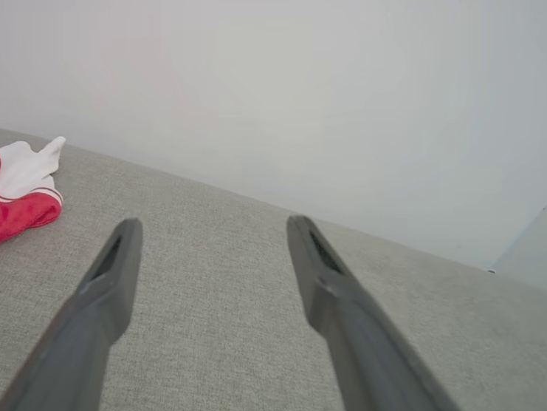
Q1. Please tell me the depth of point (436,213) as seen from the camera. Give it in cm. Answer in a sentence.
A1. In this image, the depth of point (436,213) is roughly 75.7 centimetres.

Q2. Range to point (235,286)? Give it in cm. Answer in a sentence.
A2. The distance from the camera to point (235,286) is 31.8 centimetres.

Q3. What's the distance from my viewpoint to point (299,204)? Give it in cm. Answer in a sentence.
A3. From the viewpoint of this photo, point (299,204) is 69.5 centimetres away.

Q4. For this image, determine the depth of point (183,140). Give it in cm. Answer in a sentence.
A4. The camera is separated from point (183,140) by 59.1 centimetres.

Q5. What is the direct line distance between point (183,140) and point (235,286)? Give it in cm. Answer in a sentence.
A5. The distance from point (183,140) to point (235,286) is 34.7 centimetres.

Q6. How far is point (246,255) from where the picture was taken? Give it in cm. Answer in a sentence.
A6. The range from the camera to point (246,255) is 36.3 centimetres.

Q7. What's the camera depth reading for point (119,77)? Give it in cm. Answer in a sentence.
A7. Point (119,77) has a depth from the camera of 51.9 centimetres.

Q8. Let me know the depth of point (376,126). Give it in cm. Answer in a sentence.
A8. Point (376,126) lies at roughly 63.6 centimetres from the camera.

